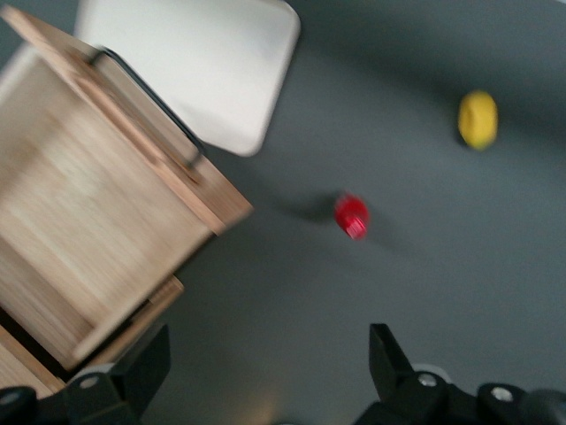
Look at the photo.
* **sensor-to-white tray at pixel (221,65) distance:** 0.602 metres
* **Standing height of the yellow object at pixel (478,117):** 0.043 metres
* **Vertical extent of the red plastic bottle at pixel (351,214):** 0.159 metres
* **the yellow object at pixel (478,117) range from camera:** 0.541 metres
